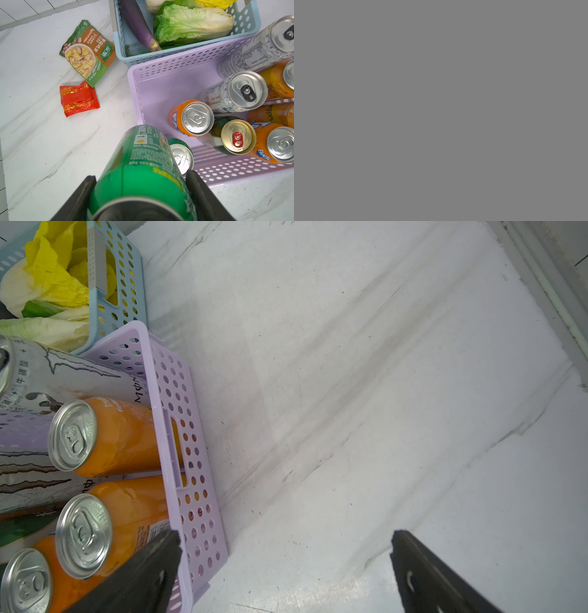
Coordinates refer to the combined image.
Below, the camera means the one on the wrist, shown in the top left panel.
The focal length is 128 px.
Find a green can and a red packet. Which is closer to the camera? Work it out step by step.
Green can: pixel (139, 160), depth ≈ 7.2 cm
Red packet: pixel (78, 98), depth ≈ 33.6 cm
Depths: 7.2 < 33.6
Closer to the camera: green can
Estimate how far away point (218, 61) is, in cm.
32.3
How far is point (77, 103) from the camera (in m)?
0.337
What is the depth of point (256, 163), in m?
0.263
